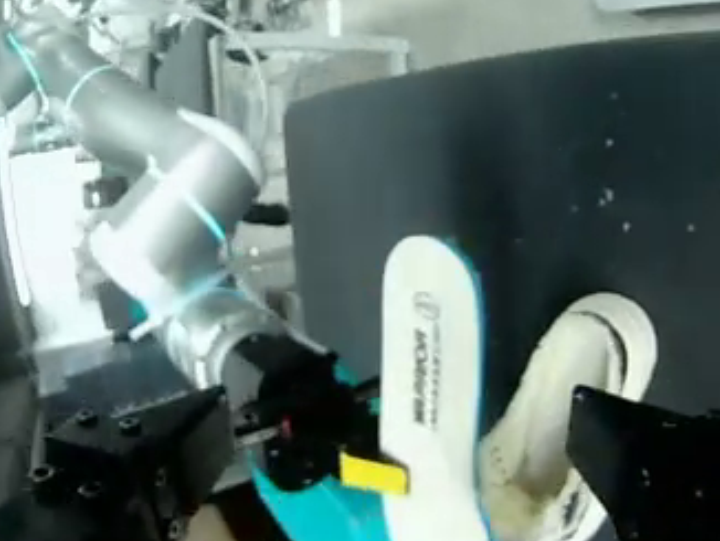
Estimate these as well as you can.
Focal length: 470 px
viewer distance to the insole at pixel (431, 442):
0.220 metres.
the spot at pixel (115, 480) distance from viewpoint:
0.064 metres.
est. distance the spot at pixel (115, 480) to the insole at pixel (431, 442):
0.180 metres.
